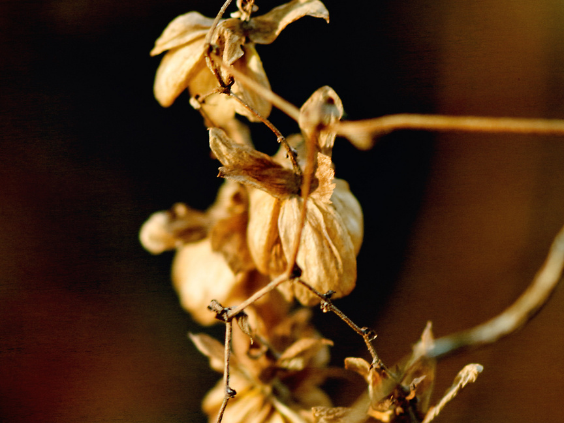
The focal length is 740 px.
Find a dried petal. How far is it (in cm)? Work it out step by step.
Pixel: (318, 249)
Edges: (297, 198), (339, 294)
Span in the image = √((339 - 297)² + (294 - 198)²) = 105 px
Actual span ≈ 1.3 cm
Depth = focal length × actual span / span in the image = 740 × 1.3 / 105 = 9.2 cm
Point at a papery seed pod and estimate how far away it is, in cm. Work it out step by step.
Pixel: (288, 222)
Edges: (220, 130), (353, 288)
Span in the image = √((353 - 220)² + (288 - 130)²) = 207 px
Actual span ≈ 2.5 cm
Depth = focal length × actual span / span in the image = 740 × 2.5 / 207 = 8.9 cm
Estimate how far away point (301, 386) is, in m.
0.113
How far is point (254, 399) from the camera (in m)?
0.107
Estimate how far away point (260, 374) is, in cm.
10.7
